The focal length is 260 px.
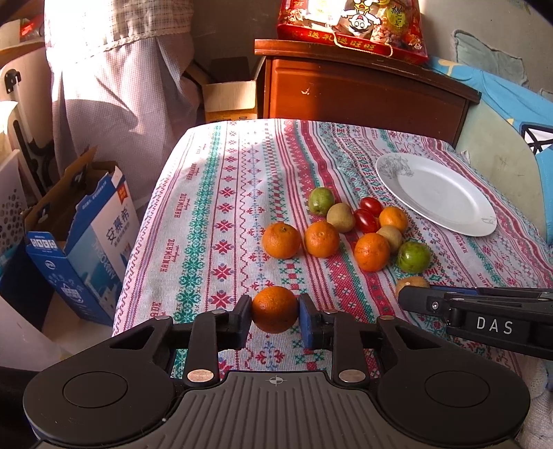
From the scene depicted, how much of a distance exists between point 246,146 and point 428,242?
29.2cm

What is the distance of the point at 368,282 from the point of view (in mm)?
206

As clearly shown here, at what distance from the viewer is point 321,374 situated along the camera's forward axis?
0.059 m

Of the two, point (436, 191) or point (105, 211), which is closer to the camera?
point (436, 191)

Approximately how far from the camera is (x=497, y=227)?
282 millimetres

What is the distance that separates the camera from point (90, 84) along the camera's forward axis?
369 millimetres

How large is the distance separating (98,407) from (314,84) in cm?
50.0

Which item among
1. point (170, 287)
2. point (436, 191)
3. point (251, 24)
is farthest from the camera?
point (251, 24)

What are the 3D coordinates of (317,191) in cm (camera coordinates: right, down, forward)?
(4.2, -3.5, 26.6)

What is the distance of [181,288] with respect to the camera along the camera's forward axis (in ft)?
0.615

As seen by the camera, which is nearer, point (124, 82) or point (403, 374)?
point (403, 374)

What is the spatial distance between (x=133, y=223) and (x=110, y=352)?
1.803ft

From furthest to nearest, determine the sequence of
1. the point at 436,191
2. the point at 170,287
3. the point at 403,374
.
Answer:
the point at 436,191 → the point at 170,287 → the point at 403,374

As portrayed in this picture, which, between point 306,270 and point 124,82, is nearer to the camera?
point 306,270

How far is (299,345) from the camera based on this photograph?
0.156 meters

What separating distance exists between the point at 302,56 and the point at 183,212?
1.086 feet

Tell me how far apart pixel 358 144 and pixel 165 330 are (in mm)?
425

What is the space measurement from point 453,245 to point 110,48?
65.3 centimetres

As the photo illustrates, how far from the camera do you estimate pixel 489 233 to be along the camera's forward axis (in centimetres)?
24.5

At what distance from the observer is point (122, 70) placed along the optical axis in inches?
15.19

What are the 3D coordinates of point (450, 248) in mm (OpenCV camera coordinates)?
(195, 24, 242)

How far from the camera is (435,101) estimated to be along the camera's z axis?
42.7 centimetres

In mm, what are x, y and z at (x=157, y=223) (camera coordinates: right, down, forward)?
(-118, -2, 239)
